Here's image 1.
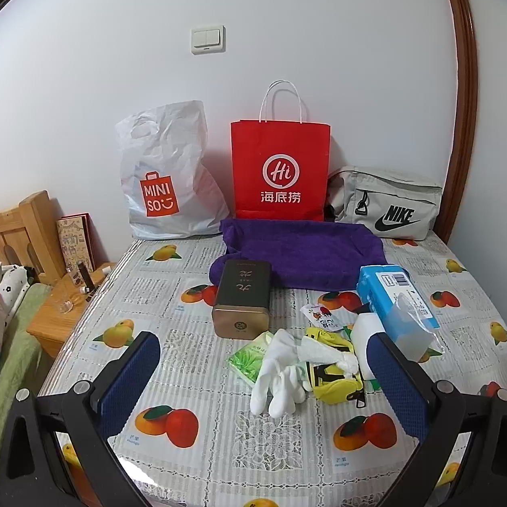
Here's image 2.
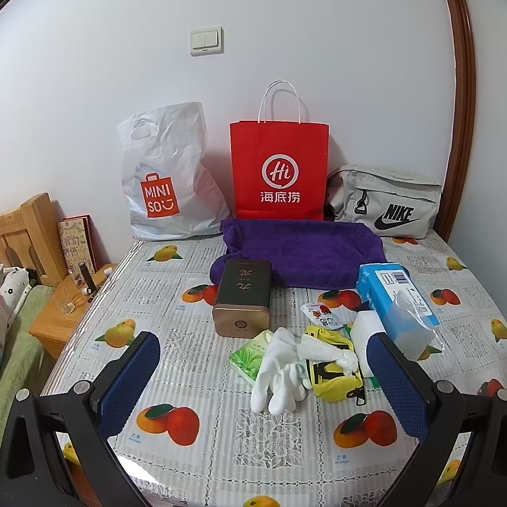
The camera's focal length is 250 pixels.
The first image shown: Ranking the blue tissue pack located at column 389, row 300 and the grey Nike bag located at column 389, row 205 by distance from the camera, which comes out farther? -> The grey Nike bag
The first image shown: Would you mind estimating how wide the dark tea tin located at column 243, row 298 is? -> Approximately 7.7 cm
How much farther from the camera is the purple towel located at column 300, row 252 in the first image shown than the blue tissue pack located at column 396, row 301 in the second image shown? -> 20.9 cm
